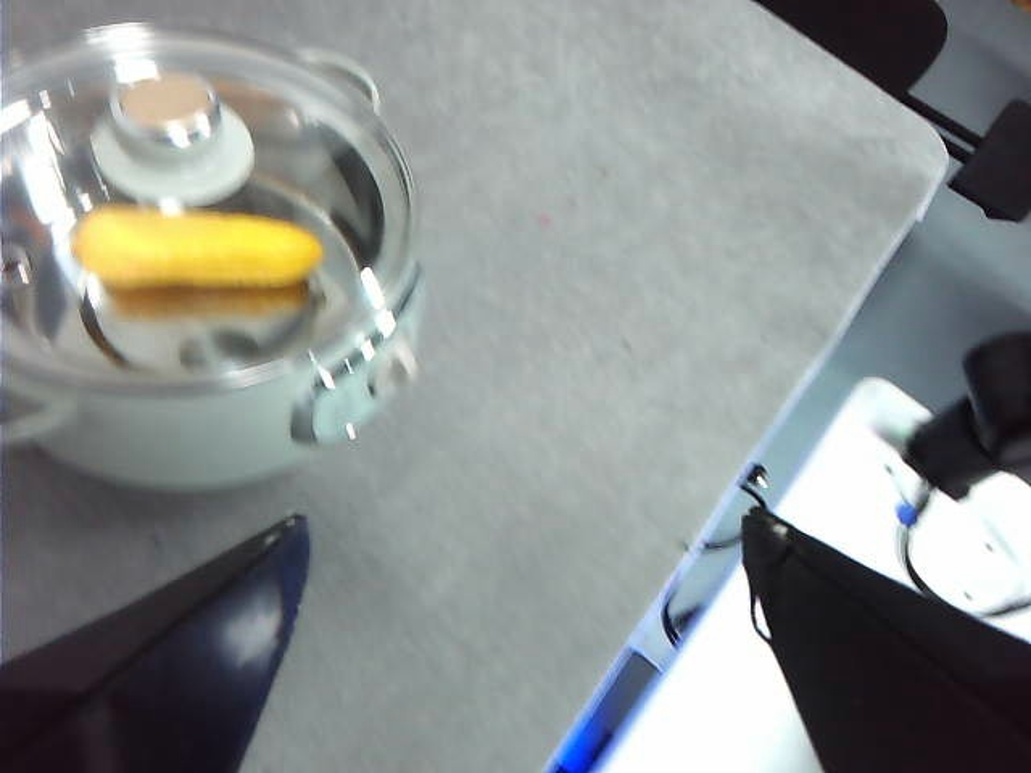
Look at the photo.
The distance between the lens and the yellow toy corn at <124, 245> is 15 inches.
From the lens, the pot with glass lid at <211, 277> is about 16 inches away.
